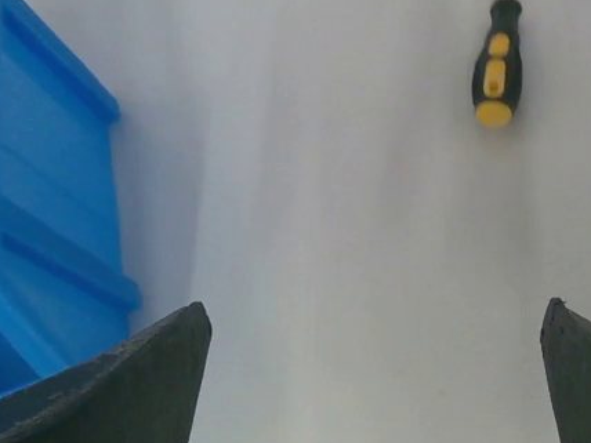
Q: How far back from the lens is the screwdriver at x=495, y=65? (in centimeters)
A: 28.5 cm
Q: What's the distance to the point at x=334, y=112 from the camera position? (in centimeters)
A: 33.2 cm
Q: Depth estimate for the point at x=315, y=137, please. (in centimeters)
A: 32.8 cm
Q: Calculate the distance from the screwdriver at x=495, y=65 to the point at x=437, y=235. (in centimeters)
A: 8.9 cm
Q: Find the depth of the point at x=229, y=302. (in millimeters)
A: 301 mm
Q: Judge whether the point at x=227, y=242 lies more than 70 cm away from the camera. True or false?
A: false
